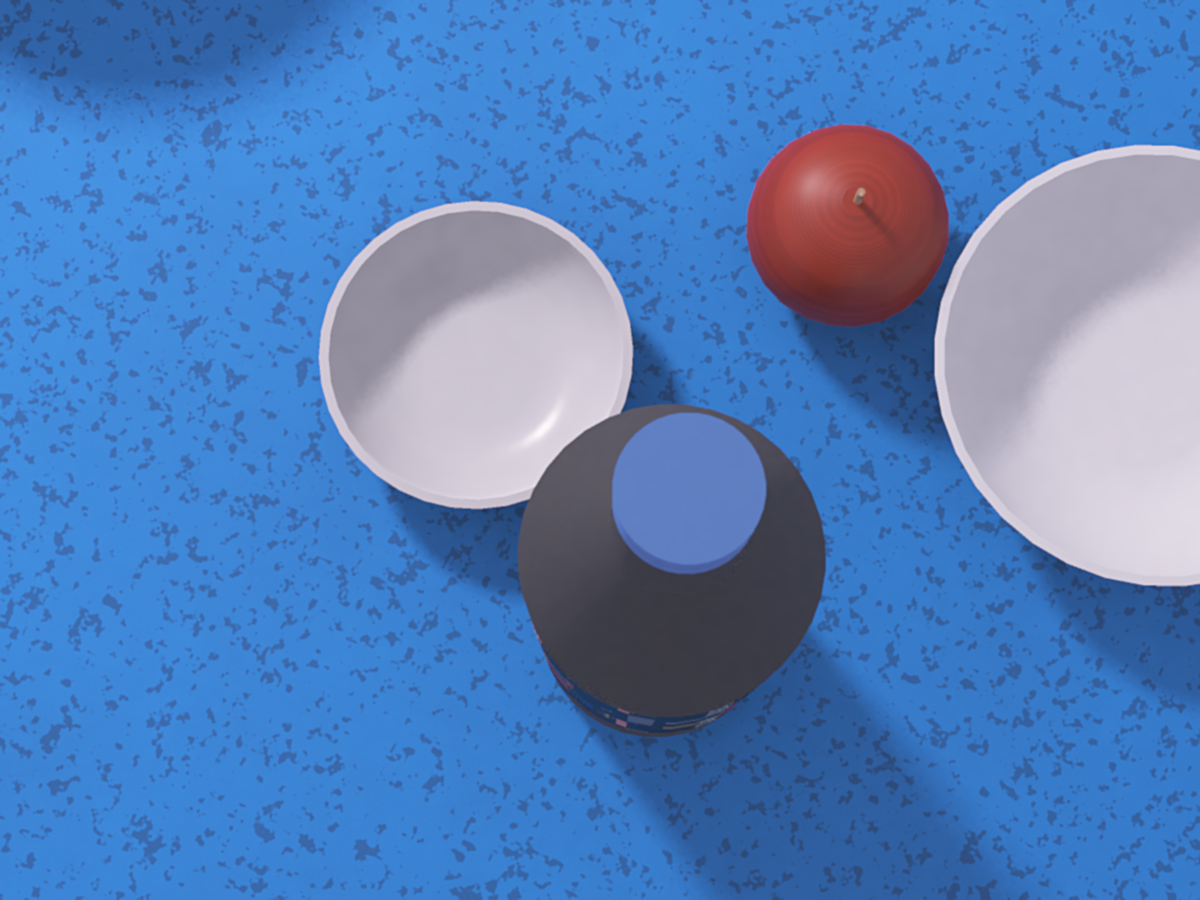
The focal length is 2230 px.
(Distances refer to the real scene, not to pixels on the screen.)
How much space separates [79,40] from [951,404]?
1.055 feet

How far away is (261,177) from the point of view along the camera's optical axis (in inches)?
29.80

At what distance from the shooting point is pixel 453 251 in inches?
29.17

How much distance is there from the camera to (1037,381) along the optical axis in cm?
74.1

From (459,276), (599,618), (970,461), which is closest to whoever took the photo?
(599,618)

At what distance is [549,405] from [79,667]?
0.176 meters

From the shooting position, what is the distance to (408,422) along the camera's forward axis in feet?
2.420

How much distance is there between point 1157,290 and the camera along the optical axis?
745 millimetres

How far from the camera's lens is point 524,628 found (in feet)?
2.401

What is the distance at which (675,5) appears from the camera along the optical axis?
2.515ft

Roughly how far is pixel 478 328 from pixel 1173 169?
23.3 cm

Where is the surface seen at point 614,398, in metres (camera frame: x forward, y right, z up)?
(0.719, 0.005, 0.017)

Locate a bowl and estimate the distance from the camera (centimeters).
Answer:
[472, 352], 74.3 centimeters

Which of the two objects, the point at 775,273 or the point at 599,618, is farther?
the point at 775,273

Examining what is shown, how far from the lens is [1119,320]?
0.744 meters

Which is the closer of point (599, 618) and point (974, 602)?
point (599, 618)

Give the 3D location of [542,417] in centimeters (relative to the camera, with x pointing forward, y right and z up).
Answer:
(73.9, -1.9, 1.1)

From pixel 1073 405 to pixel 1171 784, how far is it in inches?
5.02
